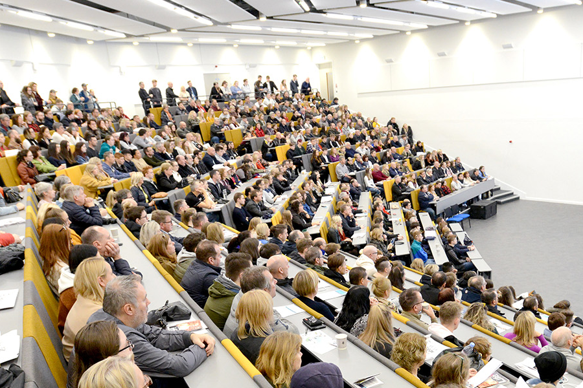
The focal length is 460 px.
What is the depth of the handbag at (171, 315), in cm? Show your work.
Opposite edges: (145, 323), (188, 308)
Actual size ≈ 28.5 cm
Size in the image = √((188 − 145)² + (323 − 308)²) = 46 px
Depth = focal length × actual size ÷ size in the image = 460 × 28.5 ÷ 46 = 285.0 cm
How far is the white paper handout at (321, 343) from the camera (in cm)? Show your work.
Opposite edges: (302, 343), (335, 343)
Actual size ≈ 21.9 cm
Size in the image = 335 − 302 = 33 px
Depth = focal length × actual size ÷ size in the image = 460 × 21.9 ÷ 33 = 305.3 cm
